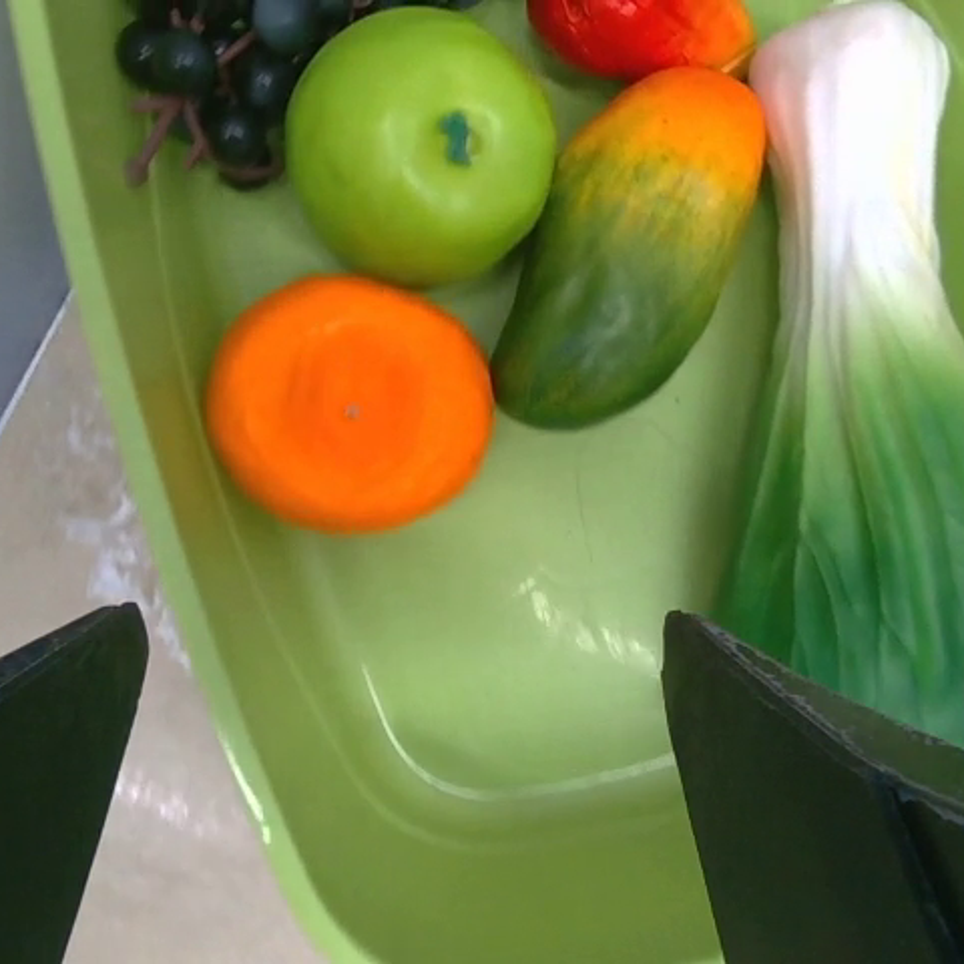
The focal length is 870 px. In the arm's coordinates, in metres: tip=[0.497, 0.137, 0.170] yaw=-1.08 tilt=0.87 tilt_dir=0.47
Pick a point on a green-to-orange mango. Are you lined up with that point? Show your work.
Green-to-orange mango: pixel (659, 165)
Where the gripper would land if lowered vertically: (405, 570)
Gap right in the image ≈ 0.072 m
Gap up in the image ≈ 0.119 m
Image right, in the arm's axes = (cos(yaw), sin(yaw)) = (cos(-1.08), sin(-1.08)) = (0.471, -0.882)
Image up, in the arm's axes = (-sin(yaw), cos(yaw)) = (0.882, 0.471)
Move = gap right × image right + gap up × image up = 0.072 × (0.471, -0.882) + 0.119 × (0.882, 0.471) = (0.139, -0.007) m
Target = tip + move = (0.497, 0.137) + (0.139, -0.007) = (0.636, 0.130) m
Length of the move = √(0.139² + (-0.007)²) = 0.139 m
Lined up (within 0.02 m)? 0.139 ≥ 0.02, so no
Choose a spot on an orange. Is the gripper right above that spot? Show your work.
Orange: pixel (352, 380)
Where the gripper would land if lowered vertically: (405, 570)
Gap right in the image ≈ -0.015 m
Gap up in the image ≈ 0.057 m
Image right, in the arm's axes = (cos(yaw), sin(yaw)) = (cos(-1.08), sin(-1.08)) = (0.471, -0.882)
Image up, in the arm's axes = (-sin(yaw), cos(yaw)) = (0.882, 0.471)
Move = gap right × image right + gap up × image up = -0.015 × (0.471, -0.882) + 0.057 × (0.882, 0.471) = (0.043, 0.040) m
Target = tip + move = (0.497, 0.137) + (0.043, 0.040) = (0.540, 0.177) m
Length of the move = √(0.043² + 0.040²) = 0.059 m
Lined up (within 0.02 m)? 0.059 ≥ 0.02, so no
